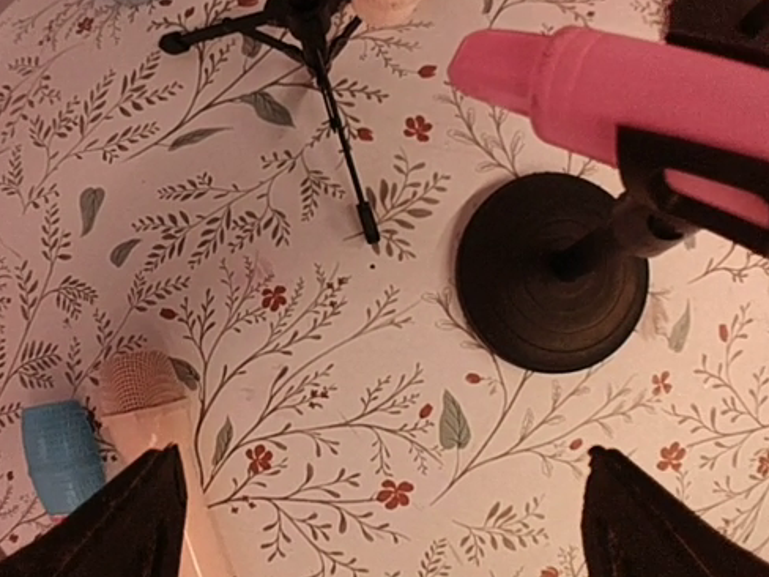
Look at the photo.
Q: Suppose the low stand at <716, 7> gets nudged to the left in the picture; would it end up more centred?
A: yes
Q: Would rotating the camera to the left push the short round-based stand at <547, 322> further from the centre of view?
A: yes
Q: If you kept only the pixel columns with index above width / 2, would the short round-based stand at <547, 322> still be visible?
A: yes
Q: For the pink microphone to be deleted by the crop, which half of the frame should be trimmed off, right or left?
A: right
